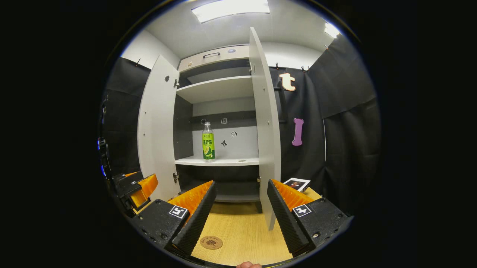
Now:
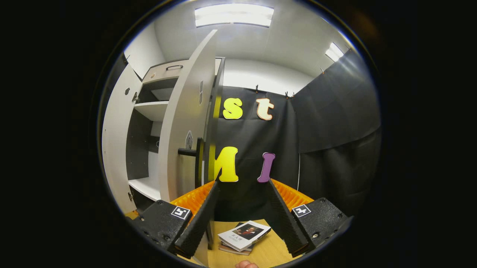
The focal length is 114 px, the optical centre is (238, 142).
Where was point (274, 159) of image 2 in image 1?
[303, 124]
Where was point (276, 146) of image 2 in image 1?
[303, 111]
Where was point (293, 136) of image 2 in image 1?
[316, 104]
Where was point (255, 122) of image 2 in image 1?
[283, 93]
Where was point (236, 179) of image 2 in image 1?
hidden
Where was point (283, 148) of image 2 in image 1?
[309, 113]
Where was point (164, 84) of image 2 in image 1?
[201, 70]
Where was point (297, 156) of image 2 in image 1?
[321, 120]
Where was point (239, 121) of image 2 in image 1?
hidden
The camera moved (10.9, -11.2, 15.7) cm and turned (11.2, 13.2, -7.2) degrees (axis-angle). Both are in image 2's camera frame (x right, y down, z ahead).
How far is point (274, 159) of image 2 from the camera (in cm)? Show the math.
In image 1: (303, 124)
Lens distortion: too large to triangulate
Depth by eye ≈ 95.6 cm
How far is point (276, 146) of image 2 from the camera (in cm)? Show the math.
In image 1: (303, 111)
Lens distortion: too large to triangulate
Depth by eye ≈ 97.4 cm
